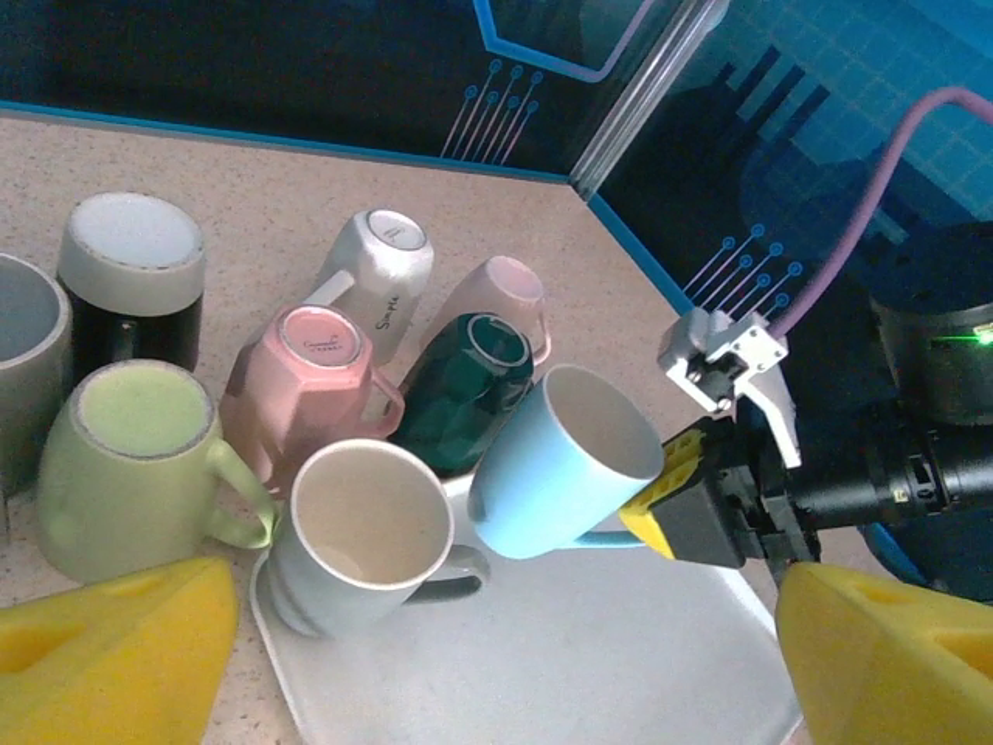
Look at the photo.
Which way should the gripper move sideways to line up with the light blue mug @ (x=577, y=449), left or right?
right
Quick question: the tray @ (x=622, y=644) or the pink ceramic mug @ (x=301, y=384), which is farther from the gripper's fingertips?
tray
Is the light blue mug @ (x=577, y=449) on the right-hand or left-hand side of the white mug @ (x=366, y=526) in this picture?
right
